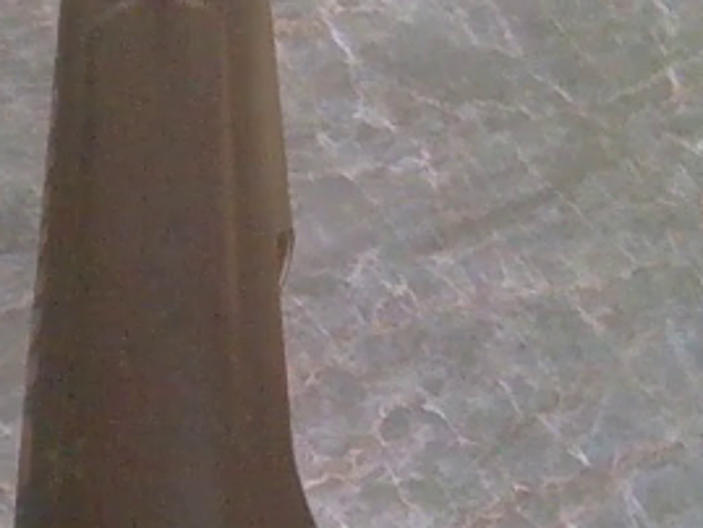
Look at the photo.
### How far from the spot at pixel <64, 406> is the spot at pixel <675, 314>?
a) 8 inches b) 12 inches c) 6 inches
b)

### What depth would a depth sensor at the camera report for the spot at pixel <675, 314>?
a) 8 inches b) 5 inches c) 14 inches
c)

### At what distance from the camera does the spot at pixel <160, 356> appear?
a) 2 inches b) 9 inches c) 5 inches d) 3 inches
d)

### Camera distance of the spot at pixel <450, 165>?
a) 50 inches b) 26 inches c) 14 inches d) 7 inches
c)

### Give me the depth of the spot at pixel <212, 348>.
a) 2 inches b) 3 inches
b)

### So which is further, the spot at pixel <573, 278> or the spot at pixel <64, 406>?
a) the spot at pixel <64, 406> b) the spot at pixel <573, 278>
b)

